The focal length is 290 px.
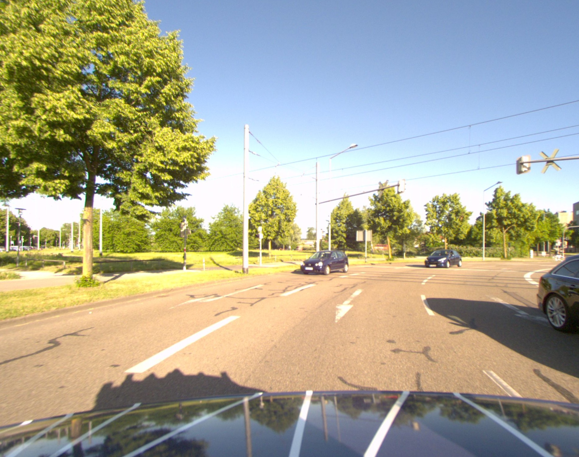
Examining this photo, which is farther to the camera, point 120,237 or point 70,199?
point 120,237

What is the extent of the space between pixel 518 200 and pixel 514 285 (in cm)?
3413

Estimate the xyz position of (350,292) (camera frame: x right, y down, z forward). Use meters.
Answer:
(2.29, 2.37, 10.22)

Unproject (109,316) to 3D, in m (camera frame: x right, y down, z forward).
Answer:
(-4.57, 2.26, 7.56)

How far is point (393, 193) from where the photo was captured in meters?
33.7

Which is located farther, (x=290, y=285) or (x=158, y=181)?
(x=290, y=285)

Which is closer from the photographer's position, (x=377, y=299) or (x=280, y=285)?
(x=377, y=299)

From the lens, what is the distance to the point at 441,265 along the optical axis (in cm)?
2174

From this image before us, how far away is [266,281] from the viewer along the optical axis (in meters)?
14.4

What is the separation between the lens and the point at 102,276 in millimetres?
16704

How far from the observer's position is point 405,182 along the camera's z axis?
753 inches

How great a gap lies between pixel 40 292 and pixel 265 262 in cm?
2016

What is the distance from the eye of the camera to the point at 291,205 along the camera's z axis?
3278 centimetres

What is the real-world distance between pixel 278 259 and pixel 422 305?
25.5 m

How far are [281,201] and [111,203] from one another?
20.8m

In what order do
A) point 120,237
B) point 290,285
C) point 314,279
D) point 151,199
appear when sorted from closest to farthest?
point 151,199, point 290,285, point 314,279, point 120,237

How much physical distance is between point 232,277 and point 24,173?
8986 mm

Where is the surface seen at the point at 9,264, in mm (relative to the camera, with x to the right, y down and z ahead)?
(-21909, 2912, 24182)

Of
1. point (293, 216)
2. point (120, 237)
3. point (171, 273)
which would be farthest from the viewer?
point (120, 237)

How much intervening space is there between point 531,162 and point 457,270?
8.50m

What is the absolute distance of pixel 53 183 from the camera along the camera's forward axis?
958 cm

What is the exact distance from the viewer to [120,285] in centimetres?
1270

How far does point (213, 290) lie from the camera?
11716 mm
